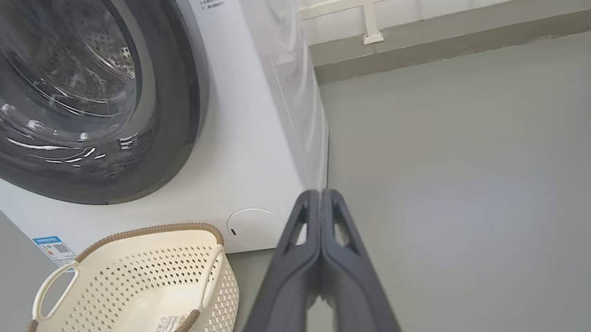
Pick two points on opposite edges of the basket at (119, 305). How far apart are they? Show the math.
Real size ~ 30.1 cm
Edges: (33, 305), (237, 305)
Size in the image = 237 - 33 = 204 px
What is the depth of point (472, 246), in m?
0.562
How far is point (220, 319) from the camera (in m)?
0.489
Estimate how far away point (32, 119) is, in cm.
54.3
